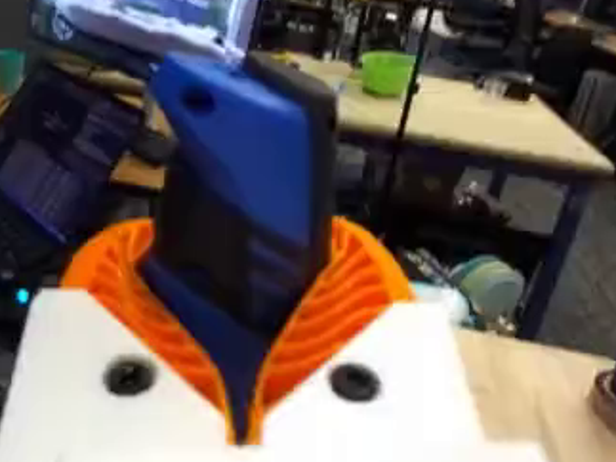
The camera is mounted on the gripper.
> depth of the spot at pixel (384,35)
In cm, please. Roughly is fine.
389 centimetres from the camera.
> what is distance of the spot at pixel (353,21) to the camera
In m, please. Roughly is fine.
5.63 metres, roughly.
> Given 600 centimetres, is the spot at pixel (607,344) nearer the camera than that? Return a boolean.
True
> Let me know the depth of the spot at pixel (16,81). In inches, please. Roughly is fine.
Looks like 73 inches.
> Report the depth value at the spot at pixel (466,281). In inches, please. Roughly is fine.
Approximately 48 inches.
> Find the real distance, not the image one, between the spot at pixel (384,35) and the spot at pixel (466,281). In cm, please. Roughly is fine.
approx 292 centimetres
